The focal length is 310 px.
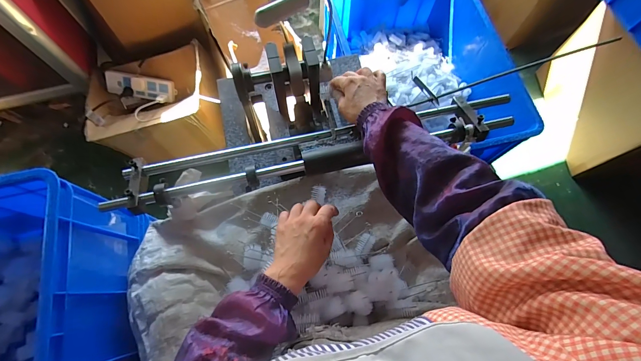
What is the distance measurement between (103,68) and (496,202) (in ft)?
4.57

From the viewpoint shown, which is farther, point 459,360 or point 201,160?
point 201,160

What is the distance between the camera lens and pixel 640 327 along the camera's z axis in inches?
7.12

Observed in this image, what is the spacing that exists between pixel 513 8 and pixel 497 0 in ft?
0.31

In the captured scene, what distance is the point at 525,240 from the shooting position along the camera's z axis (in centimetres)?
27.1

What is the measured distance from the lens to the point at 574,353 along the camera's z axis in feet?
0.63

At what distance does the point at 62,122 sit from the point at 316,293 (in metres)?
1.48

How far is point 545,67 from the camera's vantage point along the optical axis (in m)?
1.27

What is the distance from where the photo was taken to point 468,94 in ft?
2.96

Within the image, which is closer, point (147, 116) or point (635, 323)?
point (635, 323)

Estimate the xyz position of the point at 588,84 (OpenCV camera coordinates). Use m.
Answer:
(0.926, -0.330, 1.077)

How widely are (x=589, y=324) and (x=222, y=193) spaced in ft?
1.71

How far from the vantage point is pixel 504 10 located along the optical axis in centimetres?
128.4

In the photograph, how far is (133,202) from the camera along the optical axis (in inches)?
17.68

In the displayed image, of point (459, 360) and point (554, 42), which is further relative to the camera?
point (554, 42)

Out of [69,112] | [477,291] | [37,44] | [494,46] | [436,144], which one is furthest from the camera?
[69,112]

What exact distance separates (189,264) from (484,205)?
0.45 meters

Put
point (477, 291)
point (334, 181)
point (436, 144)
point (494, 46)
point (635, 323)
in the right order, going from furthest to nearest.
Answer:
point (494, 46), point (334, 181), point (436, 144), point (477, 291), point (635, 323)

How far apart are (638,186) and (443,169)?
1.01m

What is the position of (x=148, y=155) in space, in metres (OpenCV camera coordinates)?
(-0.630, -0.092, 1.141)

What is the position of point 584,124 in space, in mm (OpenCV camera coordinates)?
(950, -200, 1119)

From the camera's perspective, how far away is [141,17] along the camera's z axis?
110.5 cm

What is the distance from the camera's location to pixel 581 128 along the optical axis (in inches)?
44.53
